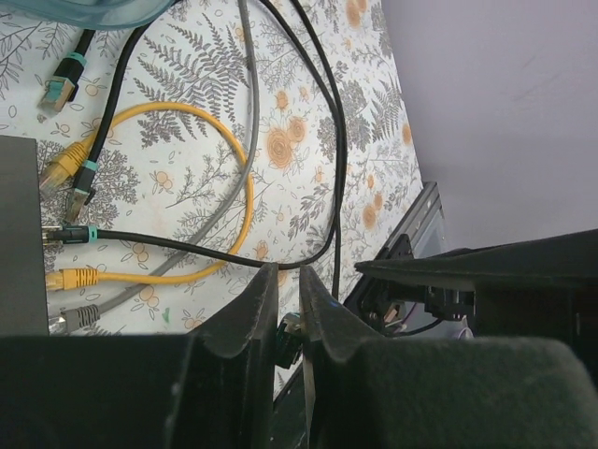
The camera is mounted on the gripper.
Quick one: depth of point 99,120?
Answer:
Depth: 26.4 cm.
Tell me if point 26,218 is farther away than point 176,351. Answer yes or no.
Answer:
yes
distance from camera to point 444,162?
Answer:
It's about 75.0 cm away.
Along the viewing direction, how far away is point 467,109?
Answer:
67.2 cm or so.
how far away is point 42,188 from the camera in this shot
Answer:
About 23.5 cm.
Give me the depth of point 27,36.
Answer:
Close to 23.1 cm.
